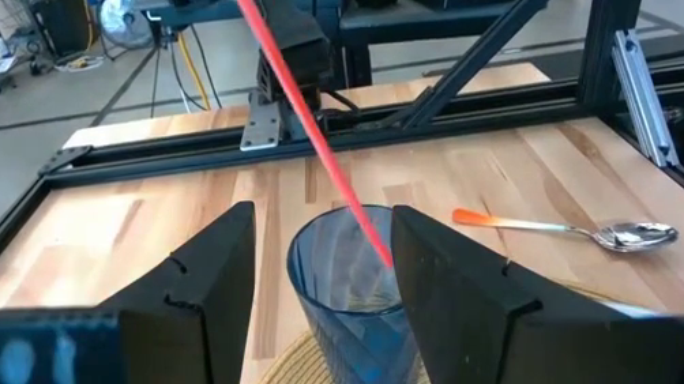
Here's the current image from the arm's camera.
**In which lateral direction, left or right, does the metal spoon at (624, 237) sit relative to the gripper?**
right

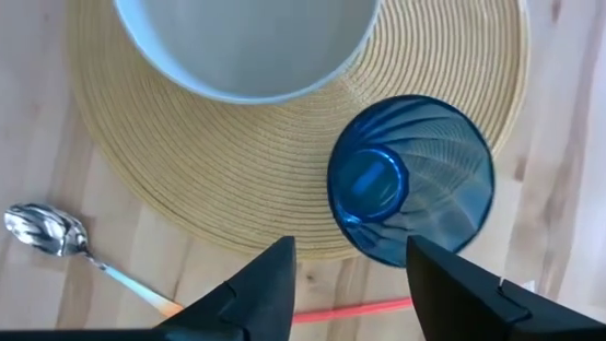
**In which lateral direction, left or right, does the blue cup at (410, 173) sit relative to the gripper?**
right

